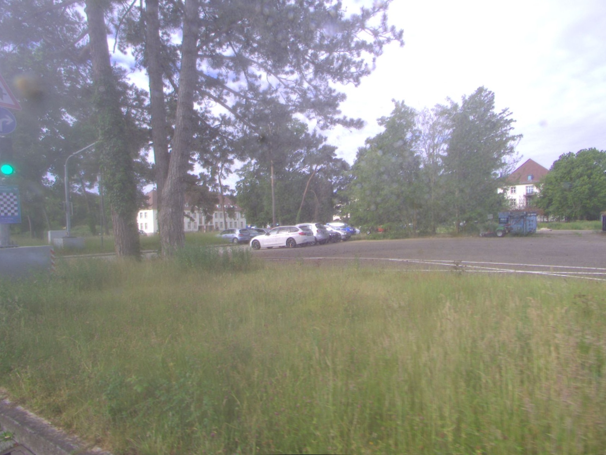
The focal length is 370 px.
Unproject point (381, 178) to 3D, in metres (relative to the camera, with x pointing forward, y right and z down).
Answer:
(28.53, 5.99, -3.63)

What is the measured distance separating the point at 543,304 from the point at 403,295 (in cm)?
170

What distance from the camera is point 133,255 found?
1124 centimetres

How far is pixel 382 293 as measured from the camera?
5699mm

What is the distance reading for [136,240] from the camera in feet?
37.9

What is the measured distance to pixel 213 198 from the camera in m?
39.1

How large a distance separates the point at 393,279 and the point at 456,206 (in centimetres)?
2320

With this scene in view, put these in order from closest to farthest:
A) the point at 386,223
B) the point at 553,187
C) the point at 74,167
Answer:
the point at 386,223, the point at 74,167, the point at 553,187

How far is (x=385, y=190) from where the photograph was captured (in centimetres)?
2657

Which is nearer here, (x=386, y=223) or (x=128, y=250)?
(x=128, y=250)

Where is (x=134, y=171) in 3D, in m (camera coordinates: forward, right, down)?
(11.63, -5.25, -1.68)

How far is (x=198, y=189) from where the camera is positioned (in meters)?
38.1

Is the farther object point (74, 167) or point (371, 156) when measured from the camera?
point (74, 167)

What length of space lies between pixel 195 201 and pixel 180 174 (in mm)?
26683

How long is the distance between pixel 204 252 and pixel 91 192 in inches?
3021

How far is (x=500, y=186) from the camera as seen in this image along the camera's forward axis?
24.9 metres

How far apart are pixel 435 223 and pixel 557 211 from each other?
176 ft

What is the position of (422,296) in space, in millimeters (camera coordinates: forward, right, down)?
(5001, 1622, 894)

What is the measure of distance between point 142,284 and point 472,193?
24057 millimetres

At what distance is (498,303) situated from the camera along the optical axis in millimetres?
4852

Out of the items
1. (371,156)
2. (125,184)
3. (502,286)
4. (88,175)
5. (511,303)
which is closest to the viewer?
(511,303)

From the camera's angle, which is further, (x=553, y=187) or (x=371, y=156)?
(x=553, y=187)

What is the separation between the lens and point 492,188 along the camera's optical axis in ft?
92.8
